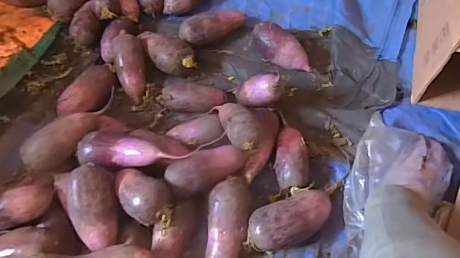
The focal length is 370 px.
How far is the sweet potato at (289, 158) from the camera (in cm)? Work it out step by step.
Edge pixels: (287, 126), (287, 189)
Actual span: about 12.6 cm
Apparent span = 189 - 126 = 63 px
Distance = focal length * actual span / apparent span = 370 * 12.6 / 63 = 74.0 cm
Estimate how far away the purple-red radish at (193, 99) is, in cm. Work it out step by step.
Edge pixels: (159, 95), (228, 99)
Actual span: about 15.1 cm
Apparent span = sqrt((228 - 159)^2 + (99 - 95)^2) = 69 px
Distance = focal length * actual span / apparent span = 370 * 15.1 / 69 = 81.0 cm
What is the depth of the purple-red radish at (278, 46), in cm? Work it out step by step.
Edge pixels: (252, 34), (312, 70)
Actual span: about 16.5 cm
Apparent span = sqrt((312 - 252)^2 + (70 - 34)^2) = 70 px
Distance = focal length * actual span / apparent span = 370 * 16.5 / 70 = 87.2 cm
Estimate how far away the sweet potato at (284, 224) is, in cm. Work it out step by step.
Edge pixels: (247, 237), (331, 205)
Actual span: about 16.3 cm
Apparent span = sqrt((331 - 247)^2 + (237 - 205)^2) = 90 px
Distance = focal length * actual span / apparent span = 370 * 16.3 / 90 = 67.0 cm
